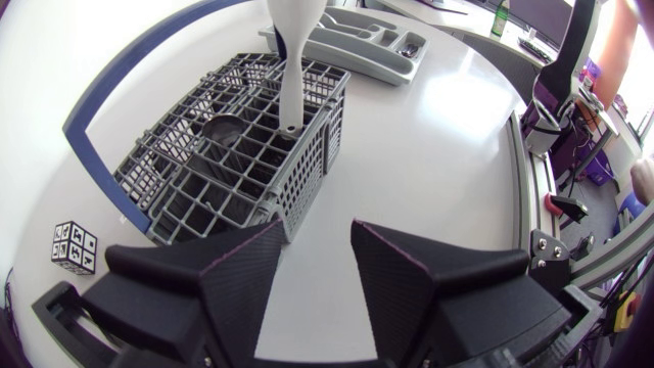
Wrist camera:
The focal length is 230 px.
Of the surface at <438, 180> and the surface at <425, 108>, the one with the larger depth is the surface at <425, 108>.
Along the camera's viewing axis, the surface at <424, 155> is 0.310 m out.
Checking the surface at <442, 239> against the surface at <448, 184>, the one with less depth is the surface at <442, 239>.
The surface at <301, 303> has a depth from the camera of 0.200 m.
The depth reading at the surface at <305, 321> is 0.188 m.
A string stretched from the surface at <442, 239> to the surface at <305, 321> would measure 0.178 m.
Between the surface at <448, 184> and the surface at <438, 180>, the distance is 0.015 m.
